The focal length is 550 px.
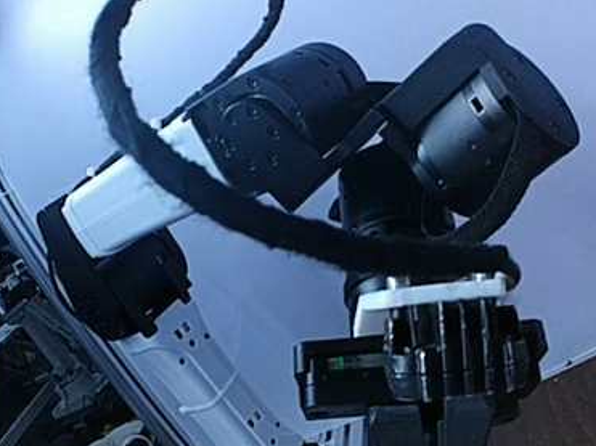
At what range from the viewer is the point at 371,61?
22.49 inches

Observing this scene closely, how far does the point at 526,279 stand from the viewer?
24.75 inches

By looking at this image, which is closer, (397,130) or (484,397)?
(484,397)

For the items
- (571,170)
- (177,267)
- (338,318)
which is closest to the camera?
(177,267)

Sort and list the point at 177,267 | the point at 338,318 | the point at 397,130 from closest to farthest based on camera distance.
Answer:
the point at 397,130 < the point at 177,267 < the point at 338,318

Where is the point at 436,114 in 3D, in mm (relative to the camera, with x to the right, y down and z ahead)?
(57, -45, 220)

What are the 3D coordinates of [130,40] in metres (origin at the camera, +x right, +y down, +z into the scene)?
(-0.195, -0.215, 0.596)

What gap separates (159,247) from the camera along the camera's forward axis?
17.87 inches

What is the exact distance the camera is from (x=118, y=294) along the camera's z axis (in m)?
0.412

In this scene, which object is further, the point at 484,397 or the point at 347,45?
the point at 347,45

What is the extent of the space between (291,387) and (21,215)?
44.7 centimetres

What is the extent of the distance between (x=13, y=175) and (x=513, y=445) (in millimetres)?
714

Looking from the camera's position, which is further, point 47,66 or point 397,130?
point 47,66

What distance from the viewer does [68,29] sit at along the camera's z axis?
598 millimetres

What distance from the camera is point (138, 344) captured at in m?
0.430

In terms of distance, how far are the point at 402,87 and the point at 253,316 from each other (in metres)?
0.526

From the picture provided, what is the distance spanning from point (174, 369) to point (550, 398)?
427 millimetres

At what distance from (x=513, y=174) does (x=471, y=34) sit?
0.060m

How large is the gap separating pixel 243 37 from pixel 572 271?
0.481m

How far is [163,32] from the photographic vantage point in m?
0.589

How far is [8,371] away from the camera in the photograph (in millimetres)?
3549

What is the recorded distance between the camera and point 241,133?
0.254 metres

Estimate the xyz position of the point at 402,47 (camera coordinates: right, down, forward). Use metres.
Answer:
(0.112, -0.190, 0.561)
